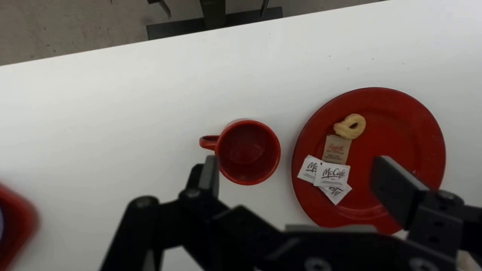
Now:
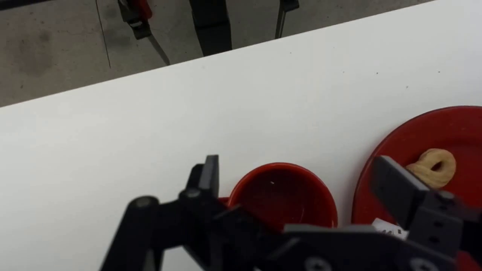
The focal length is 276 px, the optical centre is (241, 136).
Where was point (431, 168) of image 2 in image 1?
[349, 127]
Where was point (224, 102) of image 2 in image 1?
[215, 69]
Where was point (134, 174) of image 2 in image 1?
[148, 117]
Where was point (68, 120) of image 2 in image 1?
[97, 73]
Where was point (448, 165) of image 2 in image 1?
[360, 125]
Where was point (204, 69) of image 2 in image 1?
[201, 41]
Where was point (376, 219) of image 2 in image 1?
[308, 155]
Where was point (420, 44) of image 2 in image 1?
[363, 36]
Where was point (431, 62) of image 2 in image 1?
[367, 51]
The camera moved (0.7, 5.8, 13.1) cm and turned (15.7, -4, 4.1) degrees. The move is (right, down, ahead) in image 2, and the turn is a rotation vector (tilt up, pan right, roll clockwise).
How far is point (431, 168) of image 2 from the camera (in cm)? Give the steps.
In image 1: (349, 127)
Lens distortion: small
Corrected for the turn = (349, 127) rotated by (-15.7, 4, -4.1) degrees = (377, 196)
Disparity in x = 377 − 431 = -54 px
Pixels from centre = 377 − 241 = 136 px
Depth = (focal length × move right − pixels from centre × move ahead) ÷ disparity = (276 × 0.7 − 136 × 13.1) ÷ (-54) = (193.2 − 1781.6) ÷ (-54) = -1588.4 ÷ (-54) = 29.4 cm
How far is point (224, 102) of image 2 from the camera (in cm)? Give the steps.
In image 1: (215, 69)
Lens distortion: small
Corrected for the turn = (215, 69) rotated by (-15.7, 4, -4.1) degrees = (233, 147)
Disparity in y = 147 − 102 = 45 px
Pixels from centre = 147 − 136 = 11 px
Depth = (focal length × move down − pixels from centre × move ahead) ÷ disparity = (276 × 5.8 − 11 × 13.1) ÷ 45 = (1600.8 − 144.1) ÷ 45 = 1456.7 ÷ 45 = 32.4 cm
